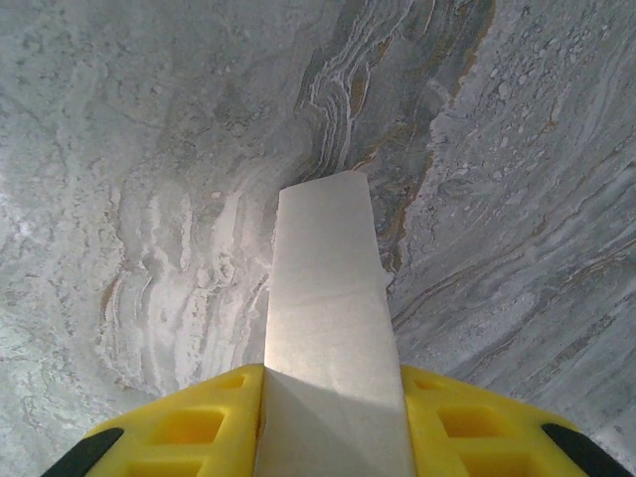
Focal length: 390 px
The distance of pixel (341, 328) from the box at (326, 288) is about 0.5 inches.
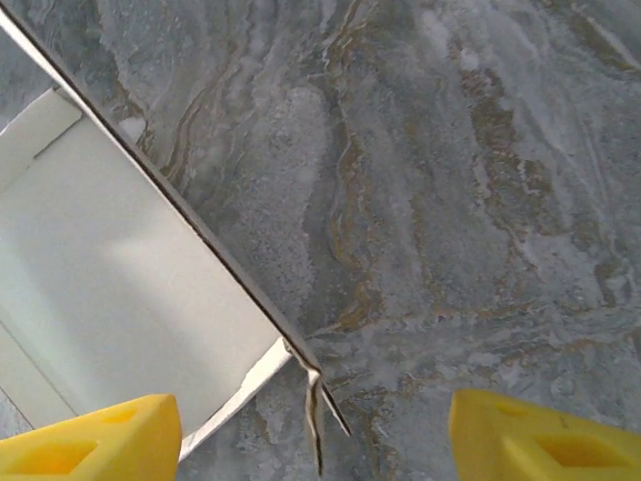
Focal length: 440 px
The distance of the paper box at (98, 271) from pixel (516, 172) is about 10.8 inches.
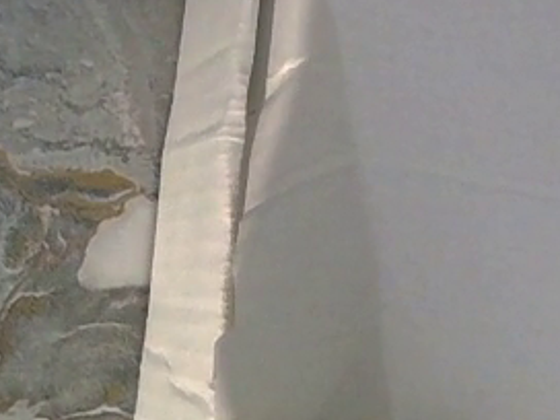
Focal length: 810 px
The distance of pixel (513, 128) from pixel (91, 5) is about 3.0 inches.
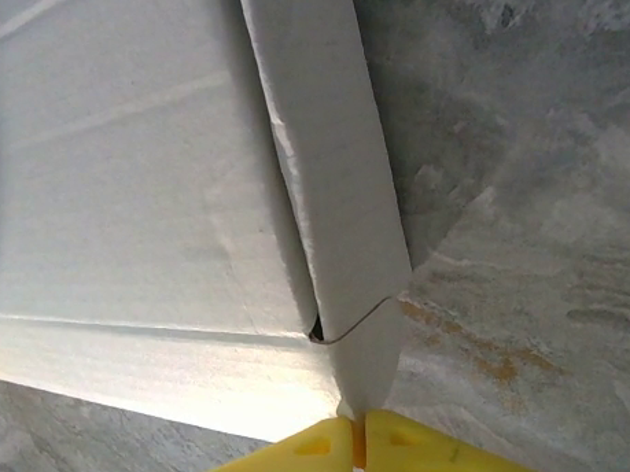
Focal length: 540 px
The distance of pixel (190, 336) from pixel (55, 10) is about 2.8 inches.
